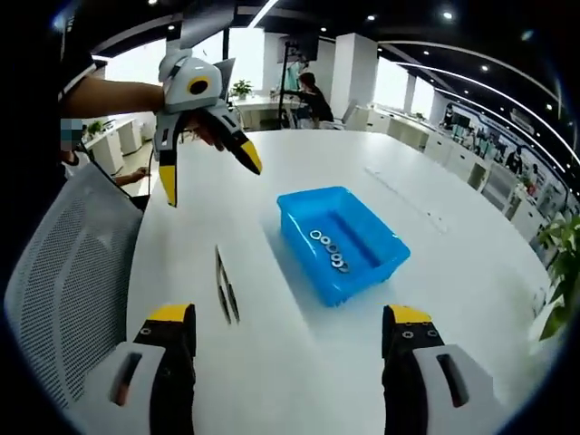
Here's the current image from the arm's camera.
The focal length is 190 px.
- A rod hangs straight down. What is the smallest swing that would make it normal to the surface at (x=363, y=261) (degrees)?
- Approx. 1°
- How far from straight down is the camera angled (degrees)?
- Approx. 51°
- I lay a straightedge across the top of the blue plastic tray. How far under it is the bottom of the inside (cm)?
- Approx. 5.0 cm
